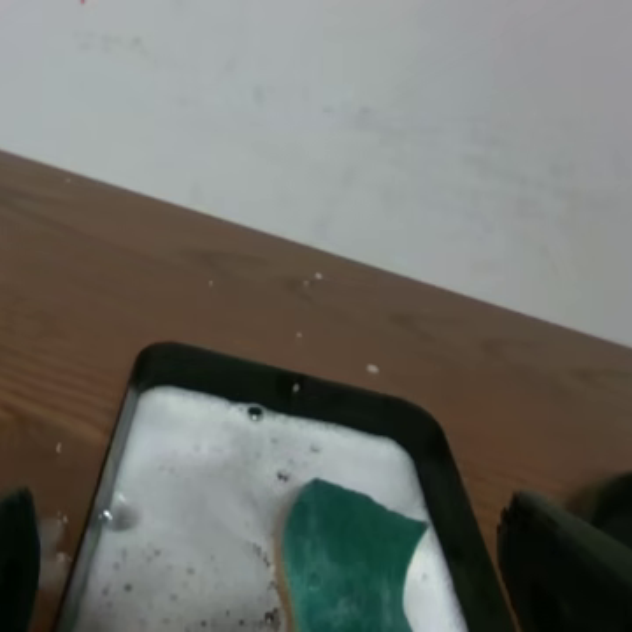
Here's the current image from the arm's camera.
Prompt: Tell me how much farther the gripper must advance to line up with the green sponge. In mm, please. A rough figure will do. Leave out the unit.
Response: 116

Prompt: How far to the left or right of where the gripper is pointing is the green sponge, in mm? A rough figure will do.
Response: right by 35

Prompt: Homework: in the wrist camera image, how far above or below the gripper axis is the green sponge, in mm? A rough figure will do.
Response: down by 136

